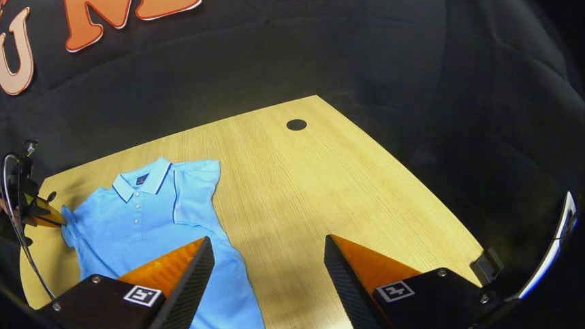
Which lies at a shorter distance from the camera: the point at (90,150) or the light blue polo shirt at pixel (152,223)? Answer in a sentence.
The light blue polo shirt at pixel (152,223) is nearer the lens.
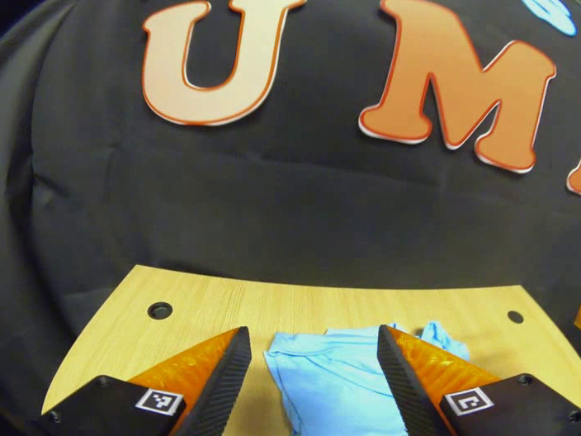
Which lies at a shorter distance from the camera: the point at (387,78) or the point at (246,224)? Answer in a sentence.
The point at (387,78) is nearer the lens.
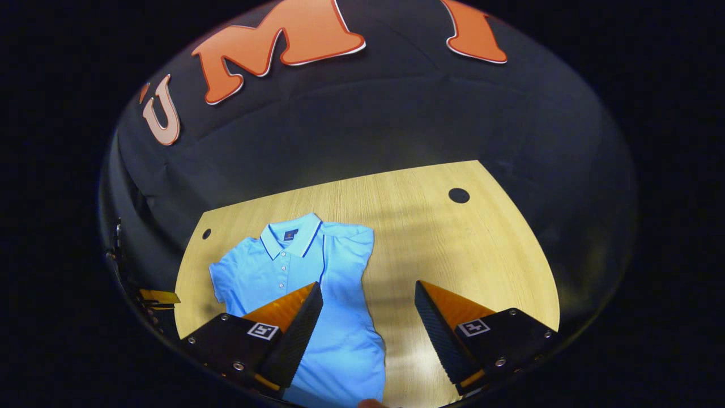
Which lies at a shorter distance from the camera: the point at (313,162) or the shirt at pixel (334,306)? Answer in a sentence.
The shirt at pixel (334,306) is nearer the lens.
